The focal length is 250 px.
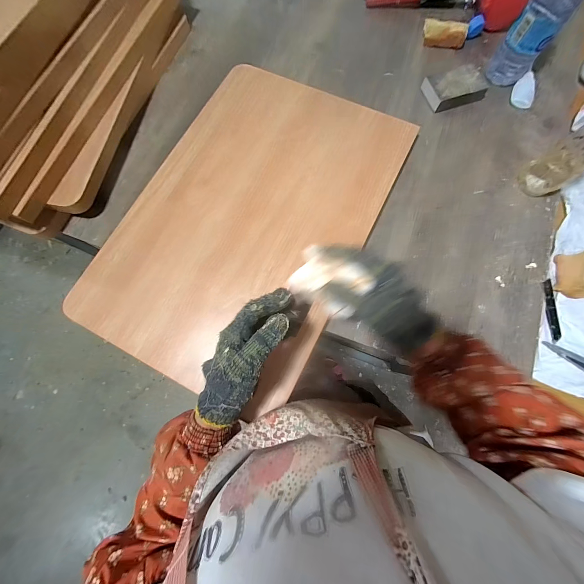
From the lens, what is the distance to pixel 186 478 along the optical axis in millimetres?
251

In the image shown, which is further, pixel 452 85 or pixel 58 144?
pixel 452 85

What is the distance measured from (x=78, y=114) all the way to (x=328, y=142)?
16.76 inches

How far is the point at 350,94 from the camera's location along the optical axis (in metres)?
0.505

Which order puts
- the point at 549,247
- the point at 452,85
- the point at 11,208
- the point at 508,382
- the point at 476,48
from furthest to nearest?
the point at 476,48, the point at 452,85, the point at 549,247, the point at 11,208, the point at 508,382

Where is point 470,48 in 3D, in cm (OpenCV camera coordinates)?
(36.9, -50.5, 52.1)

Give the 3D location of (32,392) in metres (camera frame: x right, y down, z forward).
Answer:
(-1.233, 0.476, 1.183)

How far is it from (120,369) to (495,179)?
1.499 meters

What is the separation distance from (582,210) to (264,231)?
549mm

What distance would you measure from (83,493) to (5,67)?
1489 mm

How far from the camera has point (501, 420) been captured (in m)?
0.245

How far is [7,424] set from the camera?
114.4 centimetres

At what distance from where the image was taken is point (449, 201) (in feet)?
1.465

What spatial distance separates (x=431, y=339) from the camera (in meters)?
0.275

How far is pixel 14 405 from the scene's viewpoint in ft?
3.826

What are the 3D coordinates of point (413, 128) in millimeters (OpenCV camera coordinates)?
(218, -294, 452)

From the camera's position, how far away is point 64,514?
1058mm

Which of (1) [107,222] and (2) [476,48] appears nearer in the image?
(1) [107,222]

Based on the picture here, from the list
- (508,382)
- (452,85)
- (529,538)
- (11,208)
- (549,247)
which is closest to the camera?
(529,538)

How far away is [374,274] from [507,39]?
0.535m

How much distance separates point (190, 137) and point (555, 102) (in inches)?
27.24

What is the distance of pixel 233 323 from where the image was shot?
0.900ft

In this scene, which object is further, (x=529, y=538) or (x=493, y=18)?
(x=493, y=18)
